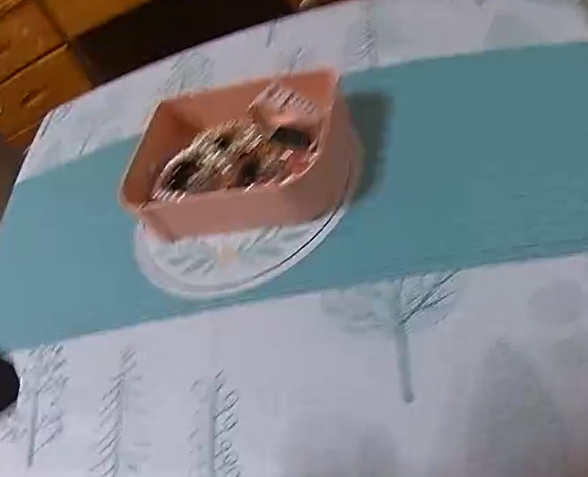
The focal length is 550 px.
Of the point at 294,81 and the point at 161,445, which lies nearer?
the point at 161,445

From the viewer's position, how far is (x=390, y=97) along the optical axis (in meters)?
0.478

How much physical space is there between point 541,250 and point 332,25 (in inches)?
14.48

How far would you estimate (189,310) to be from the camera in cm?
41.7

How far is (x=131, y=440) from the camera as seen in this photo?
14.66 inches

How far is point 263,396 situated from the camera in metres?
0.352

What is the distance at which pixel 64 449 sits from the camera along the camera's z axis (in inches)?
15.45

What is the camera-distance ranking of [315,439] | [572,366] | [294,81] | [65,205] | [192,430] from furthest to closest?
[65,205] → [294,81] → [192,430] → [315,439] → [572,366]

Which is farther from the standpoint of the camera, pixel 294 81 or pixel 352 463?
pixel 294 81

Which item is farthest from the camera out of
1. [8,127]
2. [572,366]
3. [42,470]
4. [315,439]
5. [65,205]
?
[8,127]

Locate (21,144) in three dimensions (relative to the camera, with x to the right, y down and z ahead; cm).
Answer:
(-78.2, -29.3, 141.0)

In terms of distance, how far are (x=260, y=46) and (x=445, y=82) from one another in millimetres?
236

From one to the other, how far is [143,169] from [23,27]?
0.950m

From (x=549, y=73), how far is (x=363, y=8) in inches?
9.38

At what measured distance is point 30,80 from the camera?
125.0 cm

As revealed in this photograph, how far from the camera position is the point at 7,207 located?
63.0cm

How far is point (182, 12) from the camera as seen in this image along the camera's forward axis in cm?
115.5

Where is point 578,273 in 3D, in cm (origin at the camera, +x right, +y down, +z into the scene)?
(18.2, 1.8, 32.0)

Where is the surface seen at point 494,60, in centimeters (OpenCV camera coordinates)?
(17.3, -17.1, 46.6)

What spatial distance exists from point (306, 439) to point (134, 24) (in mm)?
1123

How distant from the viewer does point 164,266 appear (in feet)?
1.493

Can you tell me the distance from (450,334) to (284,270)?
13.4 cm

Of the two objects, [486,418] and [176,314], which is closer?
[486,418]
